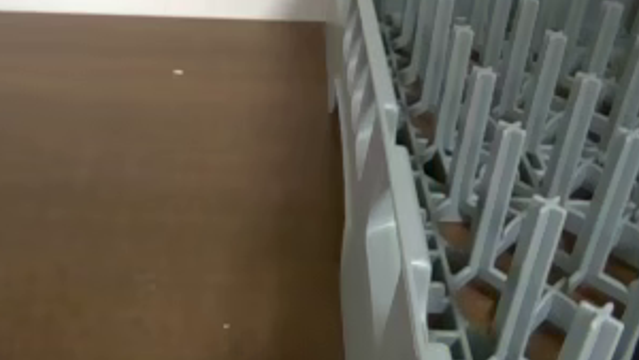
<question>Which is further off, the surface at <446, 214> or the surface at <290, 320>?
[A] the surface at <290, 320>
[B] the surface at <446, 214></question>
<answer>B</answer>
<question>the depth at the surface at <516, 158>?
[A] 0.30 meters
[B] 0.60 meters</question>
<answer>A</answer>
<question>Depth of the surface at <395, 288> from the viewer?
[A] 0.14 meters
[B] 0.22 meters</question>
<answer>B</answer>
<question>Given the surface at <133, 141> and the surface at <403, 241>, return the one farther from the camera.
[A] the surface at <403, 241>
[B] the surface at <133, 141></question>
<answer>B</answer>
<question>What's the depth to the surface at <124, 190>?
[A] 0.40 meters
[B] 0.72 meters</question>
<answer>A</answer>
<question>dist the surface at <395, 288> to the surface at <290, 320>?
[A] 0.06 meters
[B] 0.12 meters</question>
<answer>B</answer>
